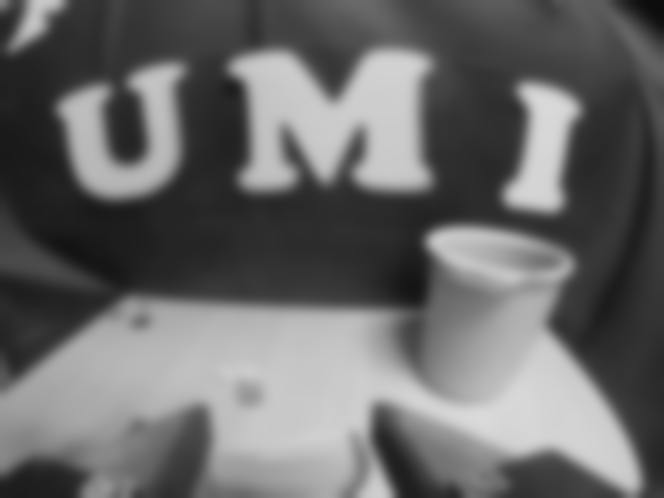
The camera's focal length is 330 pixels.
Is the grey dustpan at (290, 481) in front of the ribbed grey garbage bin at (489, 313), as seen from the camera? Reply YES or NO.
YES
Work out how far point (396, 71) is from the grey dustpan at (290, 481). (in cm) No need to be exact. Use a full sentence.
The 3D distance between point (396, 71) and the grey dustpan at (290, 481) comes to 69cm.
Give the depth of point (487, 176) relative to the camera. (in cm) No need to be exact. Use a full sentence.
The range from the camera to point (487, 176) is 55cm.
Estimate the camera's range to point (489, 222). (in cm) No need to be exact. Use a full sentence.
Judging by eye, point (489, 222) is 59cm from the camera.
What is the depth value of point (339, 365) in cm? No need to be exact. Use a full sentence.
The camera is separated from point (339, 365) by 51cm.
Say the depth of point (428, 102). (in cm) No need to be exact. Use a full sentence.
From where the picture was taken, point (428, 102) is about 49cm away.
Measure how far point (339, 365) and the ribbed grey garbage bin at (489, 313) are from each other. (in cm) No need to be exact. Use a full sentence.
The vector from point (339, 365) to the ribbed grey garbage bin at (489, 313) has a length of 27cm.
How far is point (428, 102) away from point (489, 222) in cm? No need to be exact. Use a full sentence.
The Euclidean distance from point (428, 102) to point (489, 222) measures 29cm.
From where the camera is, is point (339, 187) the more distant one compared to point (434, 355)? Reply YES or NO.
YES
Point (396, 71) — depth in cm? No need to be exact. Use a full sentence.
The distance between the camera and point (396, 71) comes out to 46cm.
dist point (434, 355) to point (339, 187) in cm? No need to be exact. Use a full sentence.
Taking depth into account, point (434, 355) and point (339, 187) are 36cm apart.
